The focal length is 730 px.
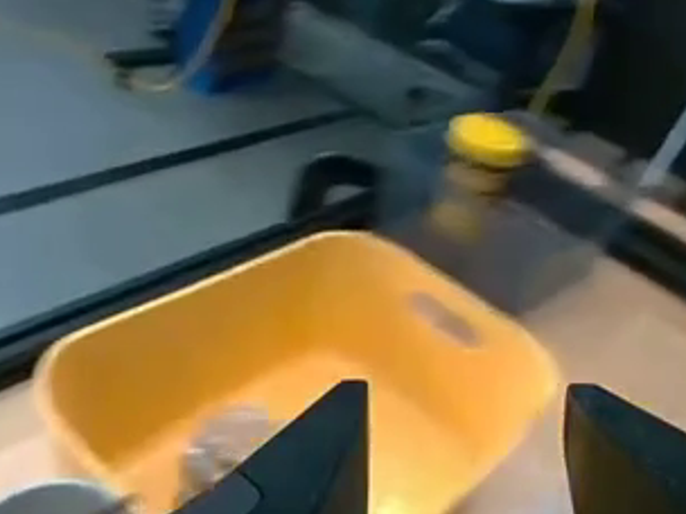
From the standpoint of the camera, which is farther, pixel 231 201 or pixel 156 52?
pixel 156 52

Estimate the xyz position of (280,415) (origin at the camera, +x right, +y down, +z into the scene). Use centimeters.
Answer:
(-3.2, 8.3, 37.8)

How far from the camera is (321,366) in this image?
414 mm

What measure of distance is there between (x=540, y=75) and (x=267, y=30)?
1186 mm

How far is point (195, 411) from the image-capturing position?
359 mm

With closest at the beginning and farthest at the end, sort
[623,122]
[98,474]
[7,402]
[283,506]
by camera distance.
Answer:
1. [283,506]
2. [98,474]
3. [7,402]
4. [623,122]

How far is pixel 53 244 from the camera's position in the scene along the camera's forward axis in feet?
6.16

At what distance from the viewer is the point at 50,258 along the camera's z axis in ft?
6.01

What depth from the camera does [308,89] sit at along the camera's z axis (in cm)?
318.7

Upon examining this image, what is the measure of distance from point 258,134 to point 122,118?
18.44 inches

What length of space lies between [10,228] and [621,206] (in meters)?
1.68

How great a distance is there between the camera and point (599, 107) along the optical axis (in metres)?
2.96

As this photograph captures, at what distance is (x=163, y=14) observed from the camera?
3468mm

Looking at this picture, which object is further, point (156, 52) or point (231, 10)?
point (156, 52)

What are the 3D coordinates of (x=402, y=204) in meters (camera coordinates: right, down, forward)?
(0.043, -0.037, 0.518)

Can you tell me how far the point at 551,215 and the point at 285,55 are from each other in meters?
2.87

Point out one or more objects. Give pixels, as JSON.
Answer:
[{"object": "yellow tray", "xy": [330, 366]}]

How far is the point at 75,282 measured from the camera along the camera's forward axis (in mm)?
1772
